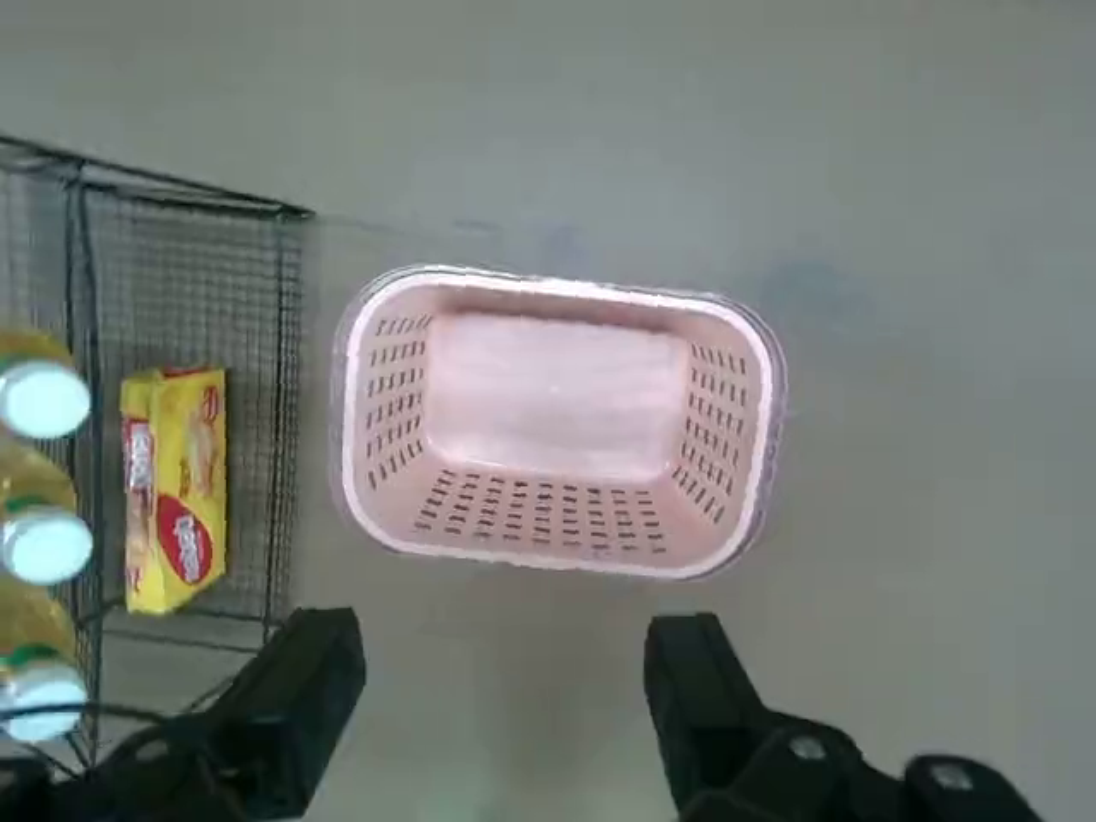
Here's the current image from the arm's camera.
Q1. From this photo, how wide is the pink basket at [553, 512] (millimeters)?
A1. 199 millimeters

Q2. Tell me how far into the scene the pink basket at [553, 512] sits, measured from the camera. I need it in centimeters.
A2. 54.8 centimeters

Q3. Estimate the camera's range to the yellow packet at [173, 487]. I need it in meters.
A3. 0.553 meters

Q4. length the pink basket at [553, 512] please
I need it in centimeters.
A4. 29.7 centimeters

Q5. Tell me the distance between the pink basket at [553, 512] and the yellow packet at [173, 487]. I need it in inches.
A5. 12.6 inches

